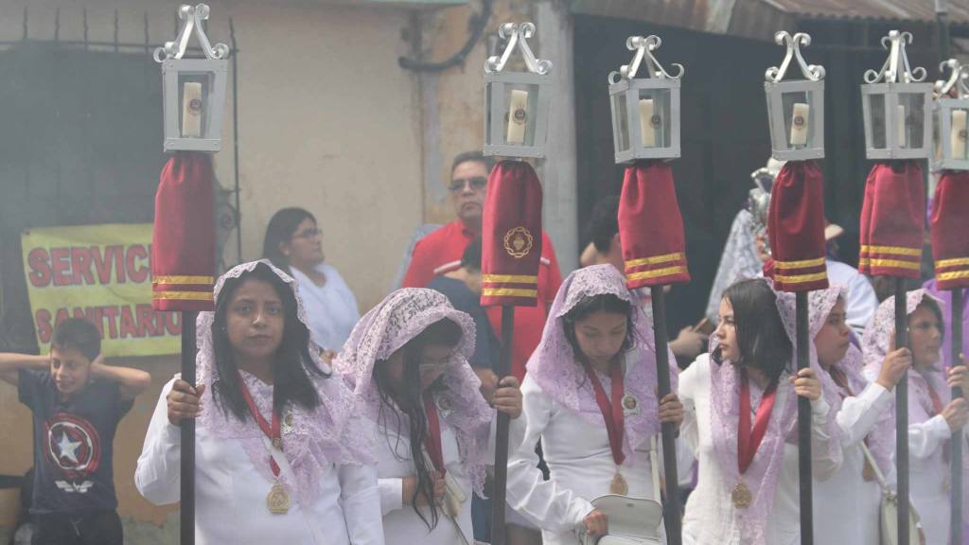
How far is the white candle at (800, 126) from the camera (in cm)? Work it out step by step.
Opposite edges: (801, 102), (798, 146)
Actual size ≈ 15.4 cm
Size in the image = √((801 − 798)² + (146 − 102)²) = 44 px
Focal length ≈ 2770 px
Depth = focal length × actual size / size in the image = 2770 × 15.4 / 44 = 969.5 cm
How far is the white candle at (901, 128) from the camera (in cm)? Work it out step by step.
Opposite edges: (901, 104), (901, 147)
Actual size ≈ 16.0 cm
Size in the image = 147 − 104 = 43 px
Depth = focal length × actual size / size in the image = 2770 × 16.0 / 43 = 1030.7 cm
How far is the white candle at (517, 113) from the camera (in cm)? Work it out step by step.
Opposite edges: (520, 89), (514, 144)
Actual size ≈ 18.7 cm
Size in the image = √((520 − 514)² + (144 − 89)²) = 55 px
Depth = focal length × actual size / size in the image = 2770 × 18.7 / 55 = 941.8 cm
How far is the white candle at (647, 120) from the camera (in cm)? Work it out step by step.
Opposite edges: (646, 98), (648, 147)
Actual size ≈ 16.9 cm
Size in the image = √((648 − 646)² + (147 − 98)²) = 49 px
Depth = focal length × actual size / size in the image = 2770 × 16.9 / 49 = 955.4 cm
